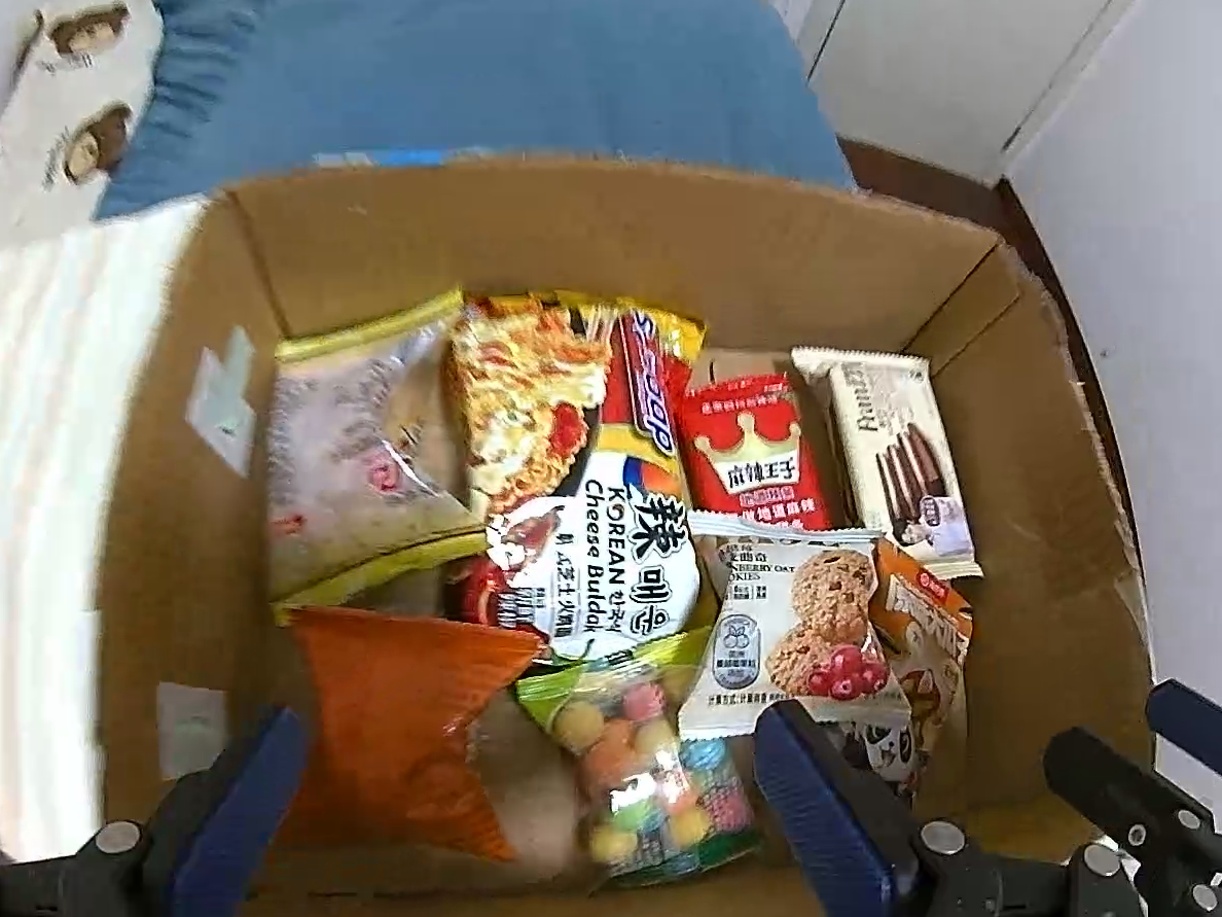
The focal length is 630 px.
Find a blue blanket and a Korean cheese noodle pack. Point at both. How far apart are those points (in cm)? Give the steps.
Blue blanket: pixel (284, 65), depth ≈ 79.2 cm
Korean cheese noodle pack: pixel (570, 386), depth ≈ 23.4 cm
Offset across the image ≈ 84.4 cm
Depth offset = 79.2 − 23.4 = 55.8 cm
Distance = √(offset across the image² + depth offset²) = √(84.4² + 55.8²) = 101.2 cm
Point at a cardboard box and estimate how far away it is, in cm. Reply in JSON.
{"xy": [776, 266], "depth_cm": 23.4}
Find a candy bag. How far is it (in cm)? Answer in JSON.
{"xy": [667, 800], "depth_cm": 20.3}
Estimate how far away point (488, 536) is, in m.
0.216
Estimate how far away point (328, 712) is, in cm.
18.5
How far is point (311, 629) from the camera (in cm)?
20.0
